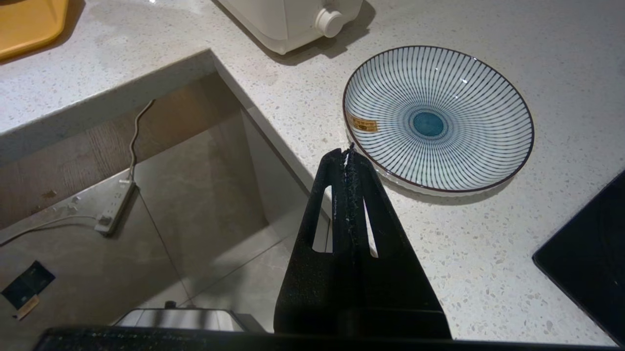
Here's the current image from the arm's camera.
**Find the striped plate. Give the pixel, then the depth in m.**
x=468, y=161, 0.299 m

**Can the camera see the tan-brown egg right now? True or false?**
False

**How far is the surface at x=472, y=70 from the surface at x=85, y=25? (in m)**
Roughly 0.476 m

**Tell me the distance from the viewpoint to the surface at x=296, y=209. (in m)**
Roughly 0.619 m

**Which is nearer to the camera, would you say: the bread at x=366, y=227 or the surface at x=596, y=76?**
This photo doesn't show any bread.

